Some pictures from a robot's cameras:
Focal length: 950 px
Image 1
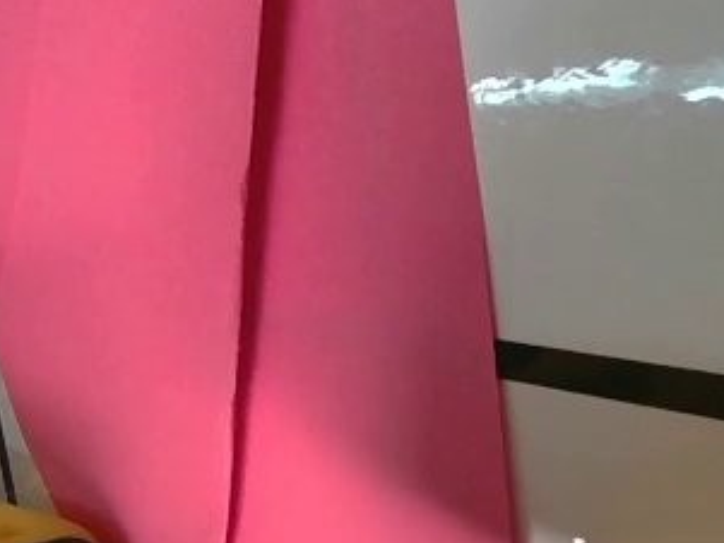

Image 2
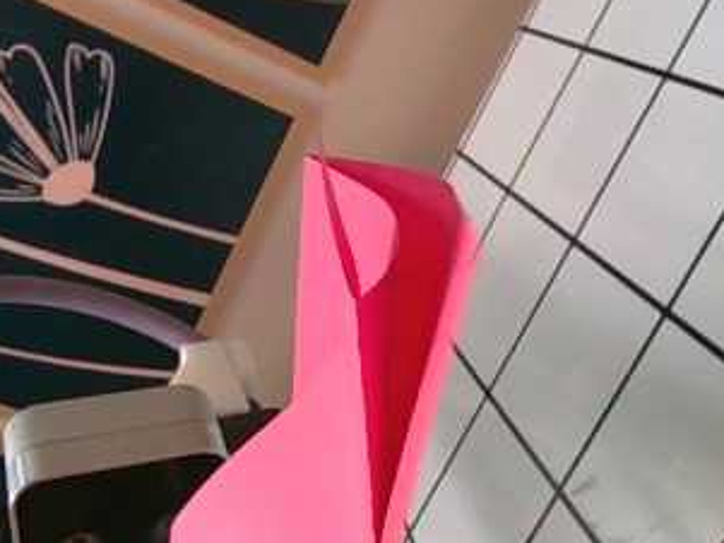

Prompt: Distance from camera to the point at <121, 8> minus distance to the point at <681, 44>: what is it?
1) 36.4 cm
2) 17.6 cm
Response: 2) 17.6 cm

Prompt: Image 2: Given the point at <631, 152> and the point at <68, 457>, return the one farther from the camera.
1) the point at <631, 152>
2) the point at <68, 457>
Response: 1) the point at <631, 152>

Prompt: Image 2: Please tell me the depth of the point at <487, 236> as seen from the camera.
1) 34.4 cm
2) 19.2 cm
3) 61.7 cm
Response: 3) 61.7 cm

